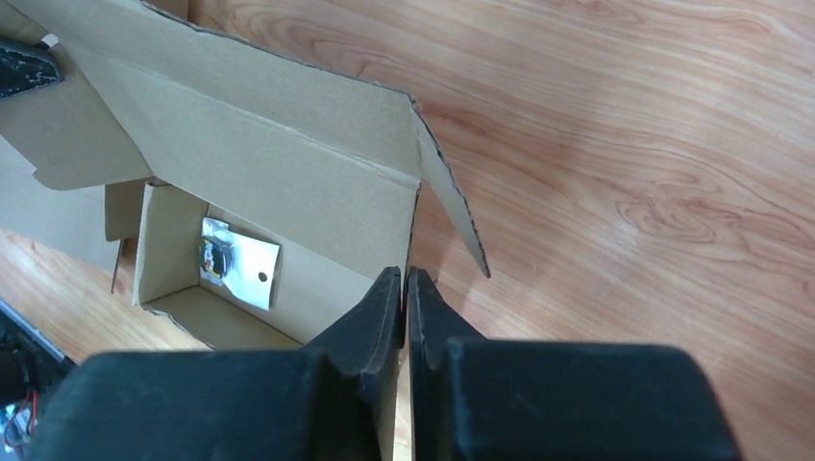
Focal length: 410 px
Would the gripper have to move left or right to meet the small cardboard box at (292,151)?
Left

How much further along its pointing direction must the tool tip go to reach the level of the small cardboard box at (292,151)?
42 mm

